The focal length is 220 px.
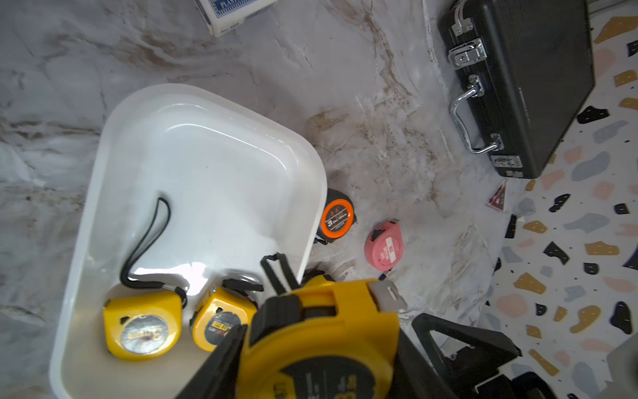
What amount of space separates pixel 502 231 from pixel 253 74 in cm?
56.7

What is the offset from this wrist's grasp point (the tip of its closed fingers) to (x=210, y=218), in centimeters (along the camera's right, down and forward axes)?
(-10.9, -4.0, 13.6)

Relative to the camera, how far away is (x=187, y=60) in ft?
0.65

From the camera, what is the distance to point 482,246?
46.7 centimetres

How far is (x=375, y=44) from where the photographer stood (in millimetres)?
268

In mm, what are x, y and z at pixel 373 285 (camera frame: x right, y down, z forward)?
(20, 24, 75)

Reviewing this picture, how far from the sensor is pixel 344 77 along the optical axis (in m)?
0.26

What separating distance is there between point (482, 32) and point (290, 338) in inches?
14.37

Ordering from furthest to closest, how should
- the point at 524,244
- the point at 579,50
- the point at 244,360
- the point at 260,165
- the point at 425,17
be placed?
the point at 524,244 → the point at 579,50 → the point at 425,17 → the point at 260,165 → the point at 244,360

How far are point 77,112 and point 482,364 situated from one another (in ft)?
1.23

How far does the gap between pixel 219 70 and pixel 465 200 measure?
42.5 centimetres

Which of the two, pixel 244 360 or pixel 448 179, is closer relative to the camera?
pixel 244 360

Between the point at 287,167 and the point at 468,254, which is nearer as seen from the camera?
the point at 287,167

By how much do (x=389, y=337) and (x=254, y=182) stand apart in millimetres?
205

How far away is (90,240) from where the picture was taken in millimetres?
159

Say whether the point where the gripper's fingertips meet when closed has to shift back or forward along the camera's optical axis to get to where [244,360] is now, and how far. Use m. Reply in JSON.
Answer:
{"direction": "back", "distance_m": 0.030}

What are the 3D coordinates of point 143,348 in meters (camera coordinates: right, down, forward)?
(-0.158, 0.120, 0.205)

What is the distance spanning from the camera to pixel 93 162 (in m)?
0.19

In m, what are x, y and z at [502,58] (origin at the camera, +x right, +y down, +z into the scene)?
(0.230, -0.171, 0.275)

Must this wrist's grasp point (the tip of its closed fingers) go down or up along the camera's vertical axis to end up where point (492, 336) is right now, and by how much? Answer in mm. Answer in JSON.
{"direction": "down", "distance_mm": 49}

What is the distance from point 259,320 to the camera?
0.07 metres

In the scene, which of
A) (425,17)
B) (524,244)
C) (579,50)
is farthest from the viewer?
(524,244)

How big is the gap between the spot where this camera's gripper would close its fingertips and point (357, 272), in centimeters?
25.1

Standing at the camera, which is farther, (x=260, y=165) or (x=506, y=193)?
(x=506, y=193)

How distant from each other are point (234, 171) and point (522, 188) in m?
0.65

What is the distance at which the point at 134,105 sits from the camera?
5.49 inches

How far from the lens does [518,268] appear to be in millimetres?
527
